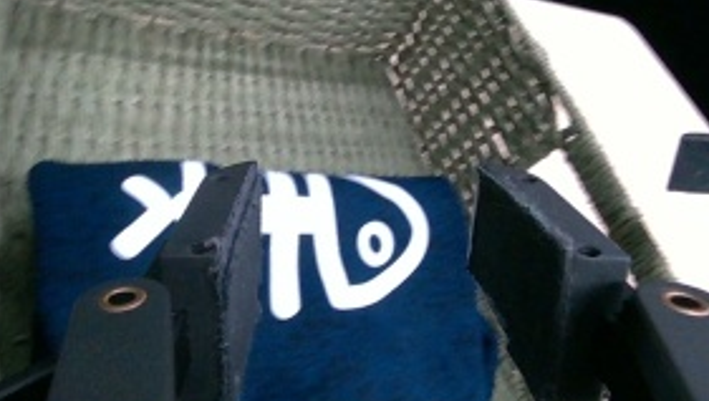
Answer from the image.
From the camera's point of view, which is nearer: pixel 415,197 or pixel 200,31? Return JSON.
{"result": "pixel 415,197"}
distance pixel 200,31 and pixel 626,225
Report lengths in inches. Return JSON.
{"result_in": 10.6}
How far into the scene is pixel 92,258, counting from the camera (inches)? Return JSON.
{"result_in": 7.1}
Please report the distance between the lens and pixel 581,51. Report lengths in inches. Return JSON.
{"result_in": 23.9}
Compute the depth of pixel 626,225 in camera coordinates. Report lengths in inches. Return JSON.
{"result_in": 10.0}
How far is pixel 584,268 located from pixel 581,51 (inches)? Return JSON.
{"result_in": 23.6}
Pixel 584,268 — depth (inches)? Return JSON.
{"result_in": 2.9}
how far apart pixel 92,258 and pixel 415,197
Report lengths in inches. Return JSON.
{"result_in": 6.3}
